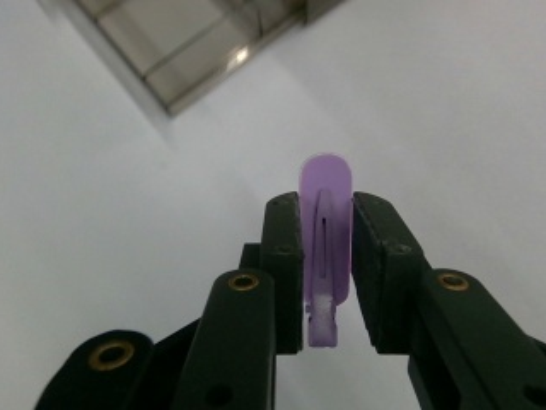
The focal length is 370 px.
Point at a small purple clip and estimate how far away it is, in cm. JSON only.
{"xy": [325, 178], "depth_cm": 9.5}
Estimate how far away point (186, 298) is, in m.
0.164
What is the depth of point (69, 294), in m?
0.165
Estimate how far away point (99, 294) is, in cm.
16.5
